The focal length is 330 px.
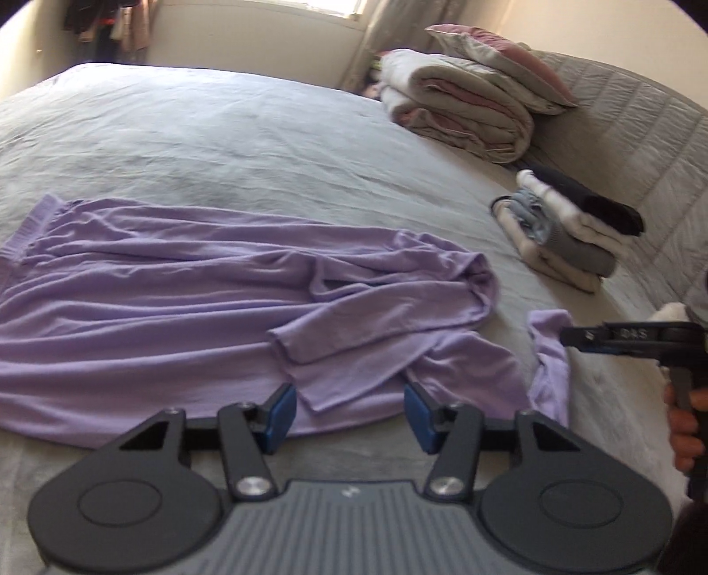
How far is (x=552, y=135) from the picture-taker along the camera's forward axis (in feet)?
3.06

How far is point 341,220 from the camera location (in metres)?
0.35

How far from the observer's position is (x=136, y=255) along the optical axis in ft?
0.67

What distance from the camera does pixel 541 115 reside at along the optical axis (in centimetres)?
98.1

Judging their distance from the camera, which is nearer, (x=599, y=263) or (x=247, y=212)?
(x=247, y=212)

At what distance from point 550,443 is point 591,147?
3.941 feet

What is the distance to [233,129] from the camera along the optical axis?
1.577 feet

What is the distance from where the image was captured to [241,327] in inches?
7.54

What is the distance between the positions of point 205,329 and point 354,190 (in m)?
0.31

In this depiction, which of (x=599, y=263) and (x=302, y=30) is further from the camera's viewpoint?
(x=302, y=30)

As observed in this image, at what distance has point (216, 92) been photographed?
2.284 feet

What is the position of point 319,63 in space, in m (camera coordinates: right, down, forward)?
(-0.218, -1.786, 1.876)

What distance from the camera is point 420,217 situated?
42.4 cm

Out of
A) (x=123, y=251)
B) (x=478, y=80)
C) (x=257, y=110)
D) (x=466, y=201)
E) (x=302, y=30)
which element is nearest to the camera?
(x=123, y=251)

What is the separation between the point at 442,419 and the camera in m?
0.10

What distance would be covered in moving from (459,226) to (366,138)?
35.6 centimetres

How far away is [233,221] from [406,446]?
0.23 meters

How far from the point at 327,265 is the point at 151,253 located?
0.444 ft

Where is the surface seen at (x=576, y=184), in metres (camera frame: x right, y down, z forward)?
(0.330, -0.186, 0.372)

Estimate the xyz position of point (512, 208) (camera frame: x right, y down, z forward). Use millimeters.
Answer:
(269, -171, 483)

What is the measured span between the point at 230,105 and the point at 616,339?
2.593ft

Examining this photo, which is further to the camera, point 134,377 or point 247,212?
point 247,212

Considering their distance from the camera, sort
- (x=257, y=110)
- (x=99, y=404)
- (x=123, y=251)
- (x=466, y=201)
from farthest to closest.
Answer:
1. (x=257, y=110)
2. (x=466, y=201)
3. (x=123, y=251)
4. (x=99, y=404)
